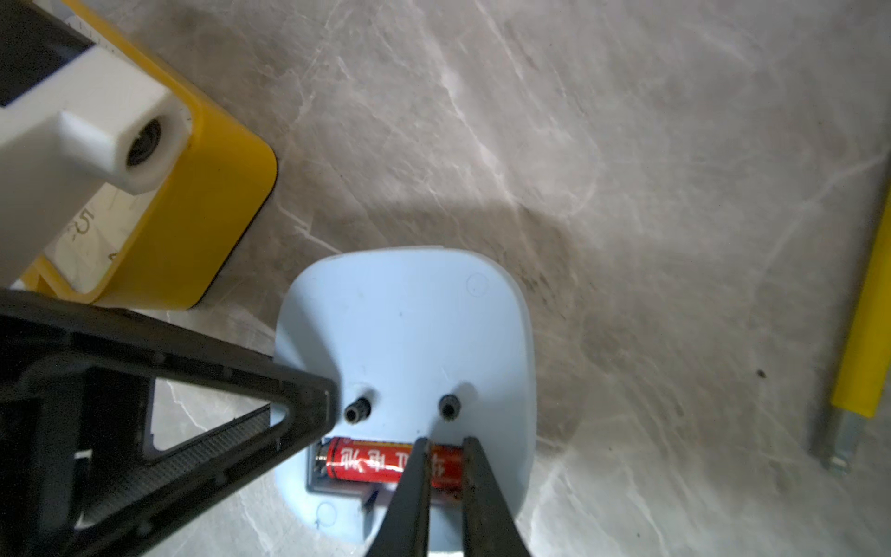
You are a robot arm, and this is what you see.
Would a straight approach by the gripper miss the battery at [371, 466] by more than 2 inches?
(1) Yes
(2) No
2
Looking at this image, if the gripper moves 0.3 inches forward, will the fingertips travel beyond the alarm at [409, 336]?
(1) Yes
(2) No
2
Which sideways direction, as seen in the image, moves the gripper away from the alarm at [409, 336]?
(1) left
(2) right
2
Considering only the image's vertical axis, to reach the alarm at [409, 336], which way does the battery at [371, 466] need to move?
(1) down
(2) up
2
